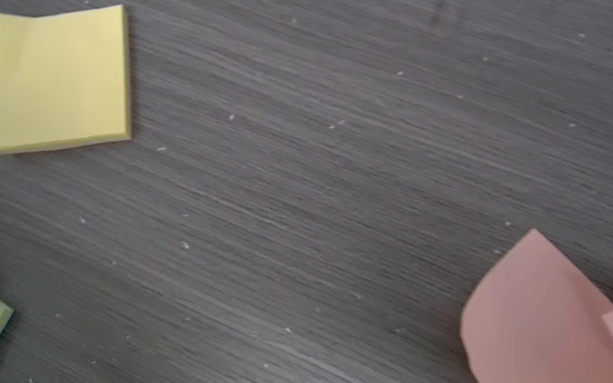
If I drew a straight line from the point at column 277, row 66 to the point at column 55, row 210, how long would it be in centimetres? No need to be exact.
15 centimetres.
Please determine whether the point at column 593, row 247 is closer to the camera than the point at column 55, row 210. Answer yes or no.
Yes.
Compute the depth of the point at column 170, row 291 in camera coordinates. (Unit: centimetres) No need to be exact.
20 centimetres.
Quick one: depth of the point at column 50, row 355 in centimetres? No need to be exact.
20 centimetres.
